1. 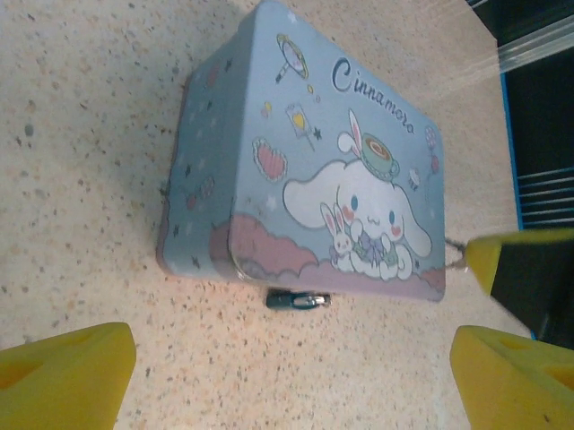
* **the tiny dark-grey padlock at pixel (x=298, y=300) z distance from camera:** 211 millimeters
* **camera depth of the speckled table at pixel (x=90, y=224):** 163 millimeters
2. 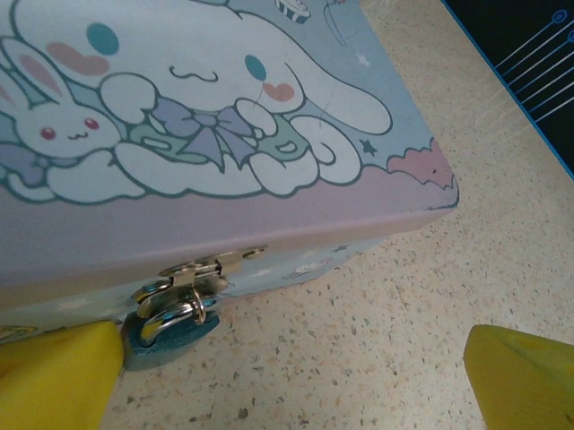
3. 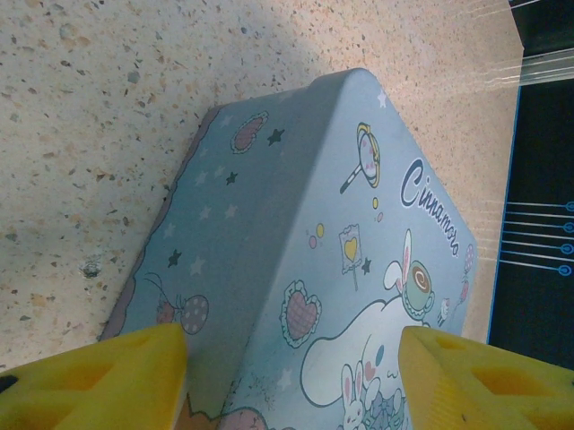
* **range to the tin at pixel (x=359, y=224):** 112 millimeters
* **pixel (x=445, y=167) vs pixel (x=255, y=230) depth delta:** 277 millimeters
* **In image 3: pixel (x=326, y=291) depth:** 103 millimeters
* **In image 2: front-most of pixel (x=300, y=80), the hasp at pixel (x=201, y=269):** the hasp at pixel (x=201, y=269)
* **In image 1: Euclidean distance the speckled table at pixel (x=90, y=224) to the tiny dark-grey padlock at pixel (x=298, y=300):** 120 millimeters
